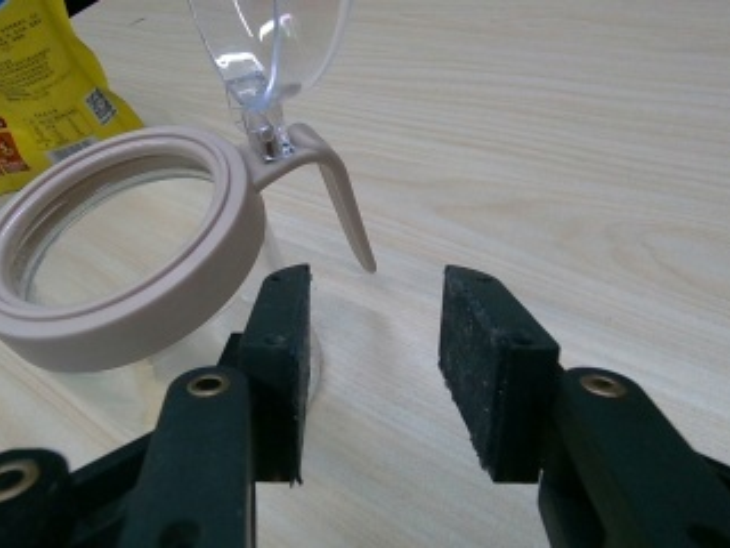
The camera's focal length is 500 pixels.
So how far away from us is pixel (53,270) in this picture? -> It's roughly 10.2 in from the lens.
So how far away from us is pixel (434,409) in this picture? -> It's roughly 7.1 in from the lens.
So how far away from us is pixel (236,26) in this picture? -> It's roughly 5.2 in from the lens.
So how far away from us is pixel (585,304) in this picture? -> It's roughly 7.8 in from the lens.
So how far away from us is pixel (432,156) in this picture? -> It's roughly 10.7 in from the lens.
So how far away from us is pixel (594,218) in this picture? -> It's roughly 8.9 in from the lens.
